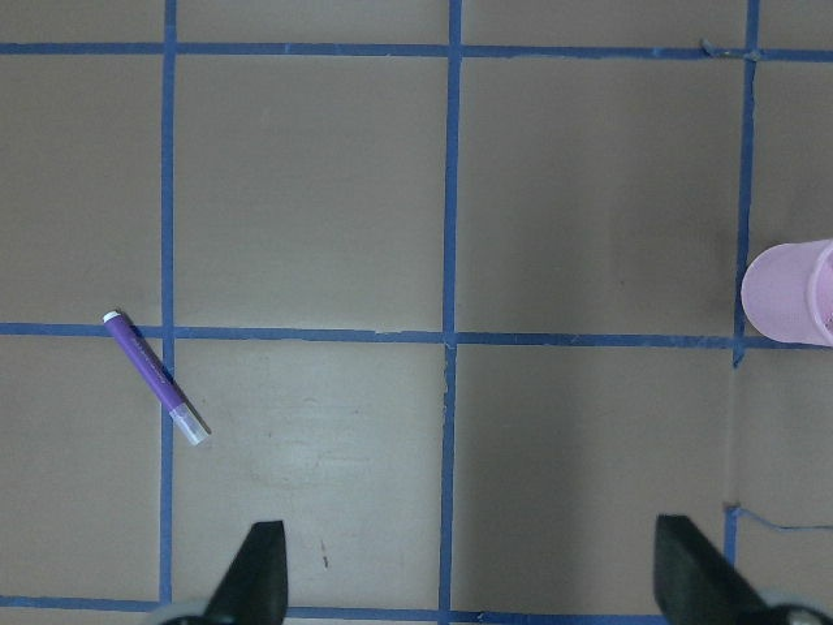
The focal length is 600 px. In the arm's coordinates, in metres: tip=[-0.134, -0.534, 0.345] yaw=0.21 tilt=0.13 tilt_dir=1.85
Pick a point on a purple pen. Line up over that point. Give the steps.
Purple pen: pixel (149, 370)
Spot straight below the gripper: (442, 388)
Offset right in the picture ≈ -0.250 m
Offset up in the picture ≈ 0.018 m
Picture right, in the arm's axes = (cos(yaw), sin(yaw)) = (cos(0.21), sin(0.21)) = (0.978, 0.208)
Picture up, in the arm's axes = (-sin(yaw), cos(yaw)) = (-0.208, 0.978)
Move = offset right × picture right + offset up × picture up = -0.250 × (0.978, 0.208) + 0.018 × (-0.208, 0.978) = (-0.248, -0.034) m
Target = tip + move = (-0.134, -0.534) + (-0.248, -0.034) = (-0.382, -0.568) m
Distance to move = √((-0.248)² + (-0.034)²) = 0.250 m
Lined up to begin with (within 0.02 m)? 0.250 ≥ 0.02, so no
